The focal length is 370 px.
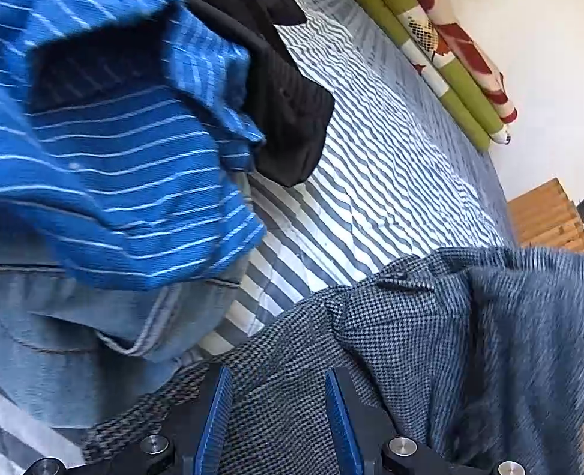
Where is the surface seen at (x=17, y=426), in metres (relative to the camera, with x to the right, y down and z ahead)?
(-0.108, 0.071, 0.103)

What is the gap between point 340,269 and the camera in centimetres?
29.2

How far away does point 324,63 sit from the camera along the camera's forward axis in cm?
48.2

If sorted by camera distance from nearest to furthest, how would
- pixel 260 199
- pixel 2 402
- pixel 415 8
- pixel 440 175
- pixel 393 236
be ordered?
pixel 2 402 → pixel 260 199 → pixel 393 236 → pixel 440 175 → pixel 415 8

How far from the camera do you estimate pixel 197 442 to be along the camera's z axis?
2.78 inches

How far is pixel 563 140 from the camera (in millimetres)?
1487

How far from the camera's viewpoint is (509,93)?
144.9cm

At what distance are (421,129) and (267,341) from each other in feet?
2.137

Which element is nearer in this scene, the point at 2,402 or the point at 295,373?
the point at 2,402

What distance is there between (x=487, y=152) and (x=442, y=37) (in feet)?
2.384

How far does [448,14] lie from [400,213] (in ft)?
3.360

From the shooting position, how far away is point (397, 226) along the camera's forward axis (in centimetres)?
40.0

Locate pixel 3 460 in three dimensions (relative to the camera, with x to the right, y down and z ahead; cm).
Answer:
(-11.3, 8.3, 9.3)

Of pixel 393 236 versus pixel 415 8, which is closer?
pixel 393 236

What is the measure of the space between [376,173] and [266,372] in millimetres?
314

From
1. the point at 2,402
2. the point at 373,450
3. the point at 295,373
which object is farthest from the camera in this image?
the point at 295,373

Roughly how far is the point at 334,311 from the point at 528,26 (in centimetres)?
174.9

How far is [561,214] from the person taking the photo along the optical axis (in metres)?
1.109

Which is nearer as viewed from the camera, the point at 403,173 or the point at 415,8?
the point at 403,173

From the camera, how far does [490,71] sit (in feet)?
3.619

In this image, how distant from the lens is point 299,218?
0.931ft

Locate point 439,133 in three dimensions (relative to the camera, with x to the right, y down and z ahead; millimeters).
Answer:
(377, -274, 884)
